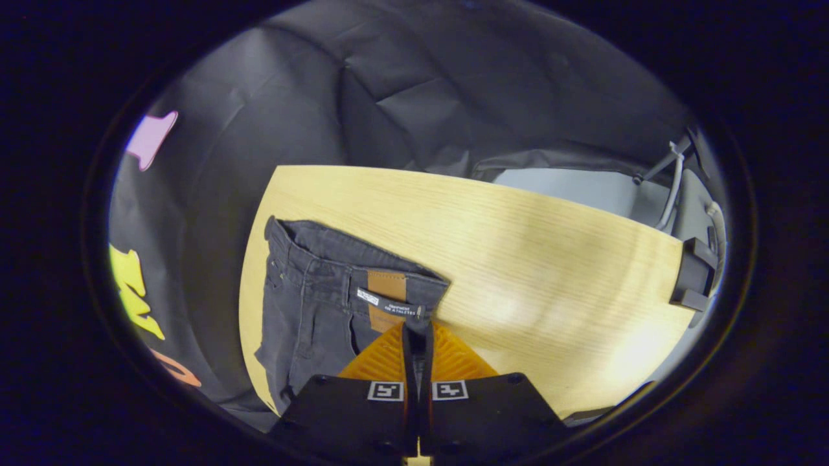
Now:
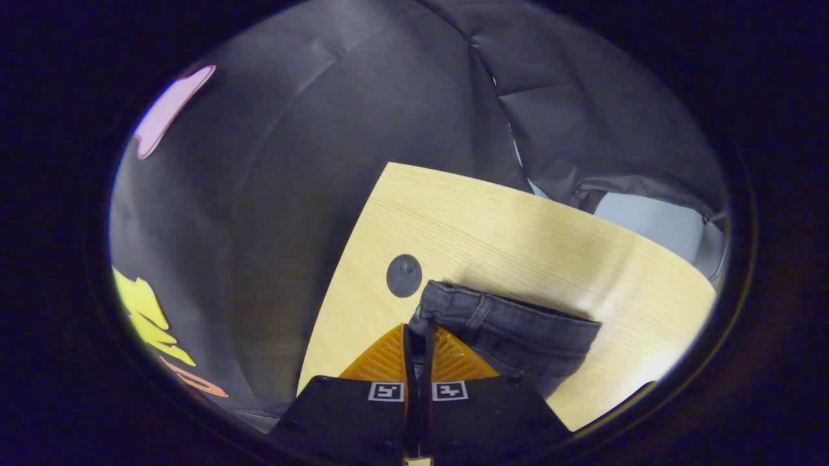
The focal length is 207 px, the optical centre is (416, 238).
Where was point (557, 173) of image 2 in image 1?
[448, 158]
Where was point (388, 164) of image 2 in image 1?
[278, 167]
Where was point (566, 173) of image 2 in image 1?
[458, 158]
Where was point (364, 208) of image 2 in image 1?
[263, 197]
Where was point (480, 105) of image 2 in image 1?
[348, 115]
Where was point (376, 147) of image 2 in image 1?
[269, 158]
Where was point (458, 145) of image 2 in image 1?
[327, 148]
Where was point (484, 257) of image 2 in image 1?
[294, 206]
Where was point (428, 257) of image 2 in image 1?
[278, 215]
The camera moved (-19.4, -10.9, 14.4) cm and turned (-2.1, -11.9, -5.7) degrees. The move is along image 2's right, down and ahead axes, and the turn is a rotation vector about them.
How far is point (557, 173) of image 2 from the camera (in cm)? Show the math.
Match in image 1: (448, 158)
Lens distortion: too large to triangulate
Depth ≈ 61.4 cm
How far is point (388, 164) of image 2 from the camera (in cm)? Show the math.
Match in image 1: (278, 167)
Lens distortion: too large to triangulate
Depth ≈ 32.7 cm
